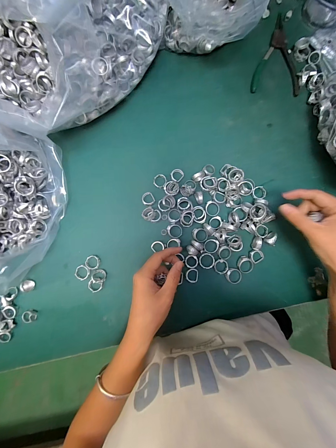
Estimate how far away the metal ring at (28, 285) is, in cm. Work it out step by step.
Edge pixels: (19, 286), (35, 286)
True size: about 2.7 cm
Size in the image = 35 - 19 = 16 px
Focal length: about 200 px
Depth = focal length * true size / size in the image = 200 * 2.7 / 16 = 33.8 cm
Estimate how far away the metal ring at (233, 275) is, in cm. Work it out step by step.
Edge pixels: (225, 275), (241, 275)
True size: about 2.9 cm
Size in the image = 241 - 225 = 16 px
Depth = focal length * true size / size in the image = 200 * 2.9 / 16 = 36.2 cm
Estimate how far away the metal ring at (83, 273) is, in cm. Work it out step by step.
Edge pixels: (86, 267), (77, 279)
True size: about 2.6 cm
Size in the image = sqrt((86 - 77)^2 + (279 - 267)^2) = 15 px
Depth = focal length * true size / size in the image = 200 * 2.6 / 15 = 34.7 cm
